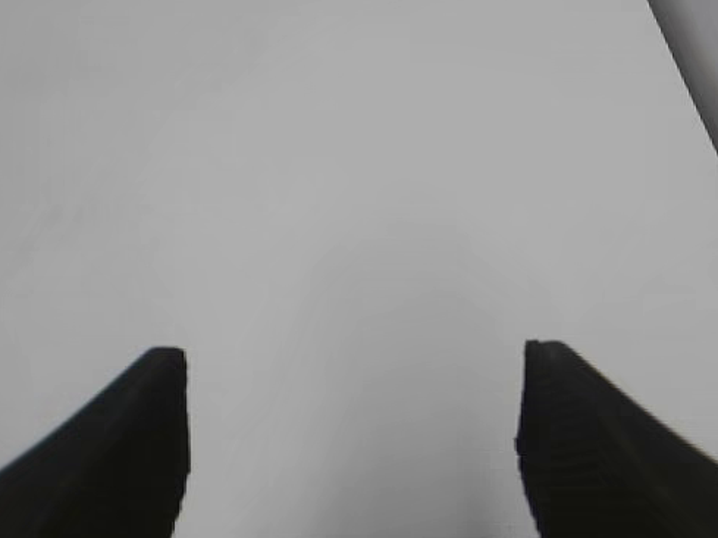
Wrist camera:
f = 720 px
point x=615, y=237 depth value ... 44 centimeters
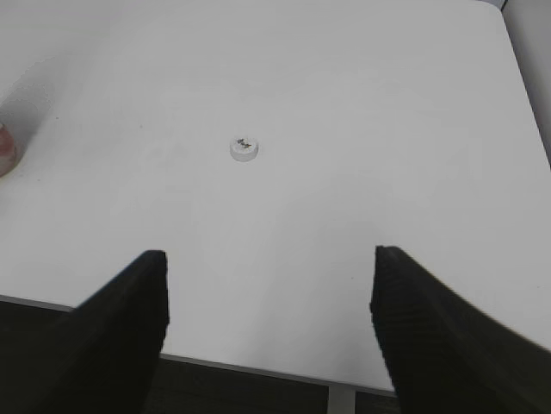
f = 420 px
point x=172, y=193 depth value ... 42 centimeters
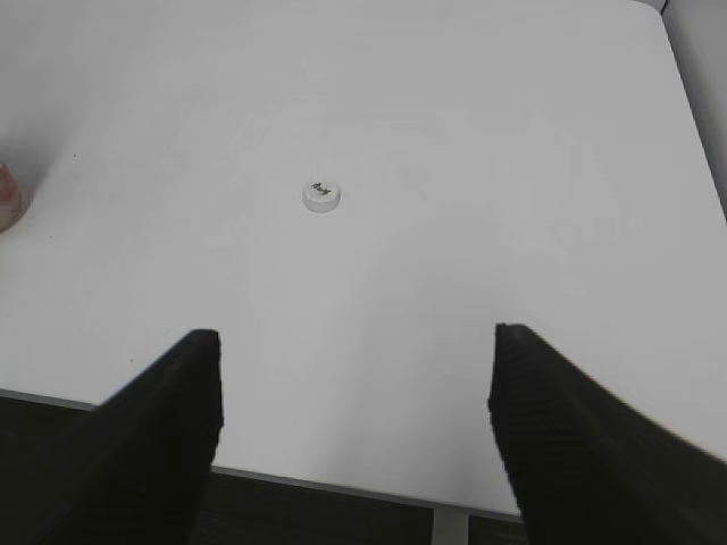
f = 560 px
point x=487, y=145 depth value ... 50 centimeters
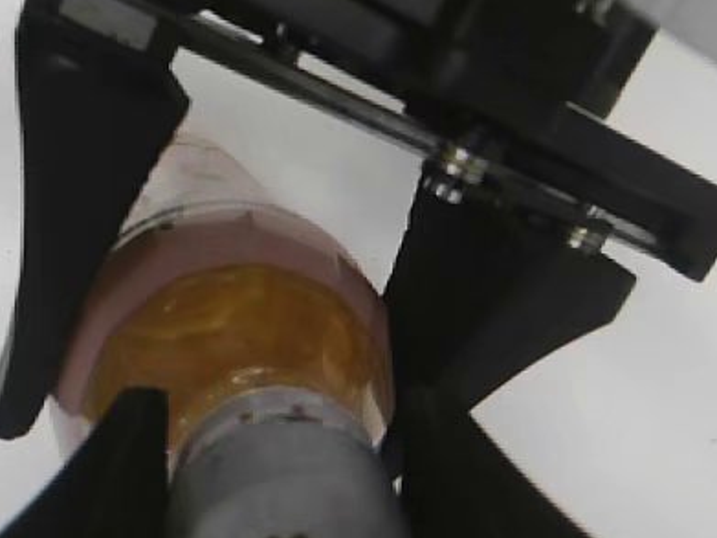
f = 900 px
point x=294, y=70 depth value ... 15 centimeters
